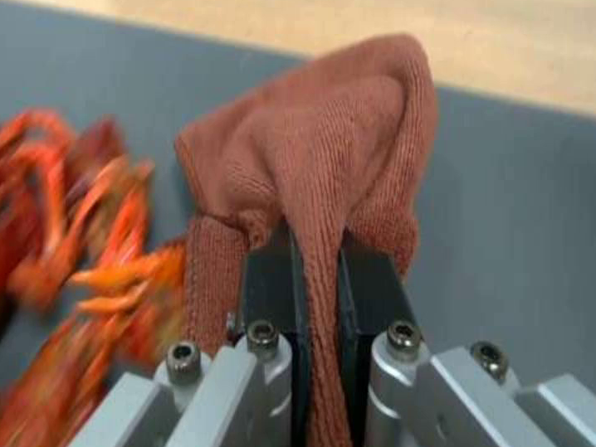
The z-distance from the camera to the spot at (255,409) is 80 mm.
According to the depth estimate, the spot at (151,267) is 150 mm from the camera.
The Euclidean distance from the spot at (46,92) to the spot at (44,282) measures 163 mm.
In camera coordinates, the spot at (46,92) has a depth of 265 mm.
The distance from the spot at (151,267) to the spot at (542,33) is 368 mm.
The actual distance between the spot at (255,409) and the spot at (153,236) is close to 122 mm.
